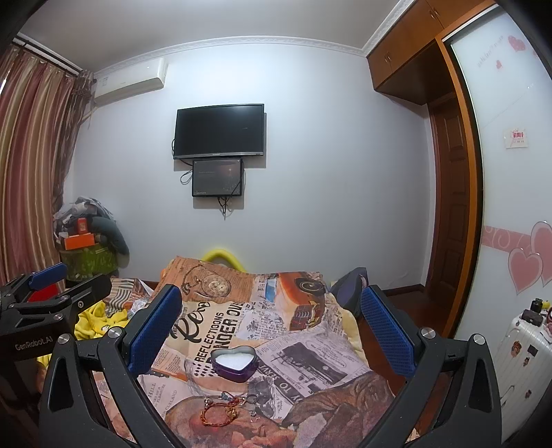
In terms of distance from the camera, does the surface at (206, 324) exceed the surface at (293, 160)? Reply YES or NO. NO
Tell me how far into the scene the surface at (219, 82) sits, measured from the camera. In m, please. Approximately 1.51 m
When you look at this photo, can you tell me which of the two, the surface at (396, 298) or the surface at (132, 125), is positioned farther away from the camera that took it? The surface at (396, 298)
